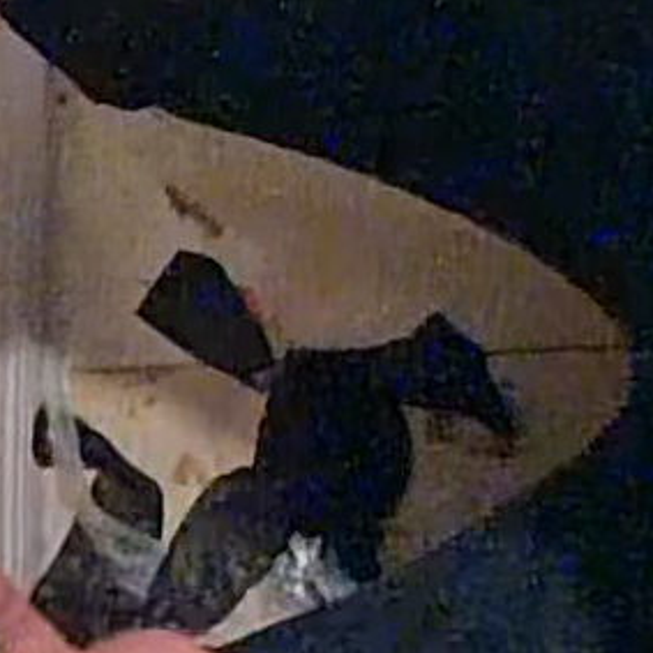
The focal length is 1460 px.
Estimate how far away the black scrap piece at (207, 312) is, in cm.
90.7
